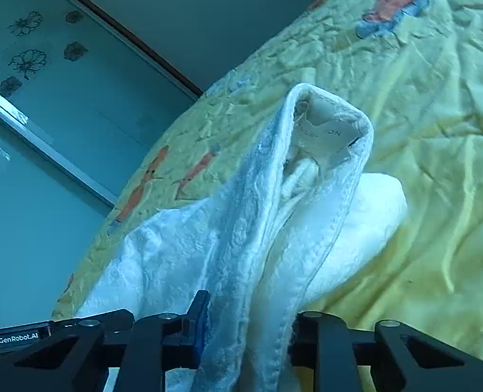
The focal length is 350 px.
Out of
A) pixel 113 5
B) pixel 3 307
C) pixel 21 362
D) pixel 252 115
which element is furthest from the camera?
pixel 113 5

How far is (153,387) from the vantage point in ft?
0.196

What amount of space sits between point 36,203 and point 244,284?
1187 mm

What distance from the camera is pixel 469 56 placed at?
183 mm

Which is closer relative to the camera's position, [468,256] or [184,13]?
[468,256]

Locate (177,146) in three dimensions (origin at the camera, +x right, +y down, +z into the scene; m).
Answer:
(-0.129, -0.102, 0.708)

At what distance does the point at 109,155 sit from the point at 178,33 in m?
0.699

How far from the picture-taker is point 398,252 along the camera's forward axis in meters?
0.147

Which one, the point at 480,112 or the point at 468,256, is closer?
the point at 468,256

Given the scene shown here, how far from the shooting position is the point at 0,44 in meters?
1.109

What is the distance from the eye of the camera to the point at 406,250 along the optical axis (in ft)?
0.477

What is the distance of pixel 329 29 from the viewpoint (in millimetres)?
448

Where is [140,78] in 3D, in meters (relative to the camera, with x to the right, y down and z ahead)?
(-0.465, -0.549, 1.546)

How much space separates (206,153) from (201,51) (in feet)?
4.155

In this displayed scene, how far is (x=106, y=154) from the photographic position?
1292 millimetres

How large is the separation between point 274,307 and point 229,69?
1663 mm

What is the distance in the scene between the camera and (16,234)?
987mm

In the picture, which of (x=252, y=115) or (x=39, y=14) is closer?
(x=252, y=115)

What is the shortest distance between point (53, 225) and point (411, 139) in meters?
1.169

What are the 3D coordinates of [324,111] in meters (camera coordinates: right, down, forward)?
(0.030, -0.031, 0.125)

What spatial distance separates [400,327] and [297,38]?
22.38 inches

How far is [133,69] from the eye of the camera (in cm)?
153.7

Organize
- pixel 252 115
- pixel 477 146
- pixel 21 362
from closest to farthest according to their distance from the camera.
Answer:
pixel 21 362, pixel 477 146, pixel 252 115
